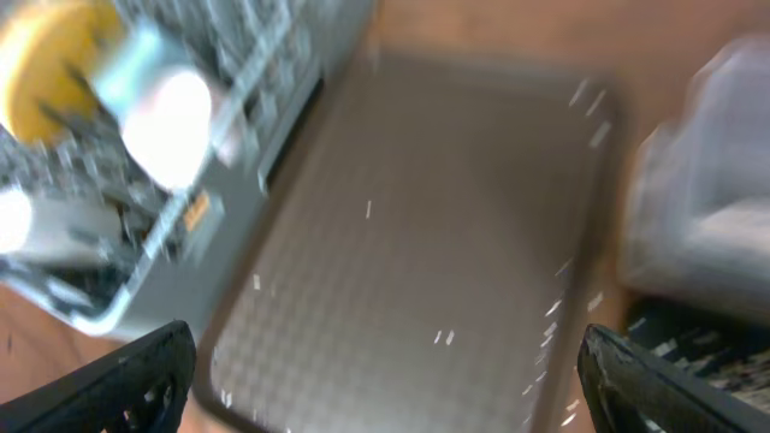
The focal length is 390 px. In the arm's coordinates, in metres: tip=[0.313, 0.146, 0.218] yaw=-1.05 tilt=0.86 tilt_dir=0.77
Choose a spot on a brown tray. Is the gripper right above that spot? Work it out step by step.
Brown tray: at (378, 334)
Going straight down, the gripper lands at: (465, 371)
Offset right in the image ≈ -0.070 m
Offset up in the image ≈ 0.029 m
Image right, in the arm's axes = (cos(yaw), sin(yaw)) = (cos(-1.05), sin(-1.05)) = (0.498, -0.867)
Image up, in the arm's axes = (-sin(yaw), cos(yaw)) = (0.867, 0.498)
Move = offset right * image right + offset up * image up = -0.070 * (0.498, -0.867) + 0.029 * (0.867, 0.498) = (-0.010, 0.075) m
Goal = tip + move = (0.313, 0.146) + (-0.010, 0.075) = (0.303, 0.221) m
Distance to move = sqrt((-0.010)^2 + 0.075^2) = 0.076 m
Lined up (within 0.02 m)? 0.076 >= 0.02, so no
